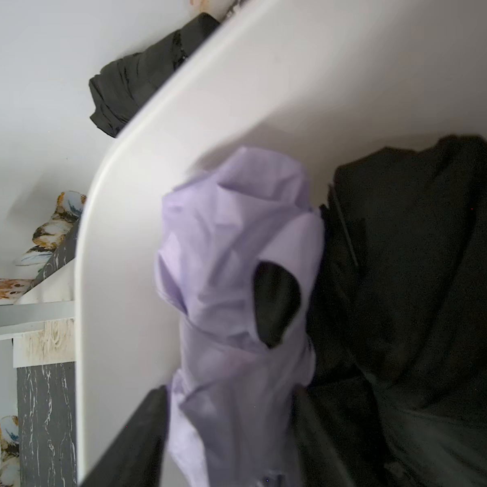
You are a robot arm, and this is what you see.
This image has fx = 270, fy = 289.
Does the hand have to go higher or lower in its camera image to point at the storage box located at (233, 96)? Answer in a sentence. Going by the hand-eye camera, the hand must shift toward the storage box located at (233, 96) up.
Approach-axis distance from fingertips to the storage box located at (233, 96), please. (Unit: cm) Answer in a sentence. Moving straight along its axis, the tool tip reaches the level of the storage box located at (233, 96) after 3.1 centimetres.
